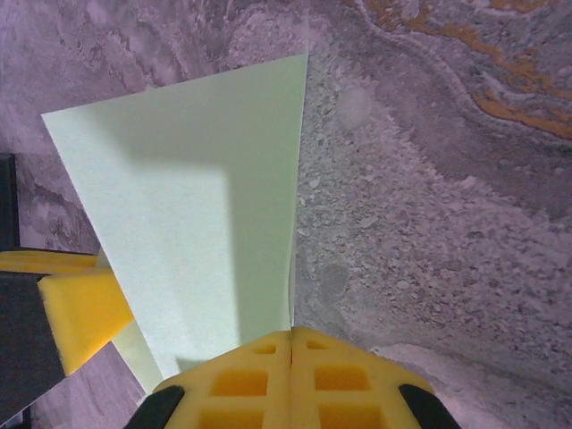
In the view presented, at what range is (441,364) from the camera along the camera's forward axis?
9.3 cm

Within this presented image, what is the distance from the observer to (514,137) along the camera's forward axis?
7.9cm

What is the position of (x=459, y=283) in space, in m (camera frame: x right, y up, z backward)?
(0.044, -0.018, -0.089)

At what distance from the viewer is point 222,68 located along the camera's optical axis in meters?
0.142

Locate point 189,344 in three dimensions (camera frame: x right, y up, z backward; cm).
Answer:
(-4.2, -5.5, -14.7)

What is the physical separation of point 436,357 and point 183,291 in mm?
97

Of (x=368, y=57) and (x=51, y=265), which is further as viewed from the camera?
(x=51, y=265)

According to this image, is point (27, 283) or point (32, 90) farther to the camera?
point (32, 90)

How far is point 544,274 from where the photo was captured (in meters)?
0.077

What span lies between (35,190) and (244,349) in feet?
1.144

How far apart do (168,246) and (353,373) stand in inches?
3.84

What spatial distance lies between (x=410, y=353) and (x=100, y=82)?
0.231 metres

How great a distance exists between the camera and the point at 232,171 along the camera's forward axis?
5.06 inches

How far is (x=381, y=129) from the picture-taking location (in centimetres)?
10.0

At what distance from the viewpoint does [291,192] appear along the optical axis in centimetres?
12.2

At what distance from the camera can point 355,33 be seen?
0.103 metres

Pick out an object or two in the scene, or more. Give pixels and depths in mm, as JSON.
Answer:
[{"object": "paper plane", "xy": [197, 223], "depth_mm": 137}]

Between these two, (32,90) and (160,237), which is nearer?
(160,237)
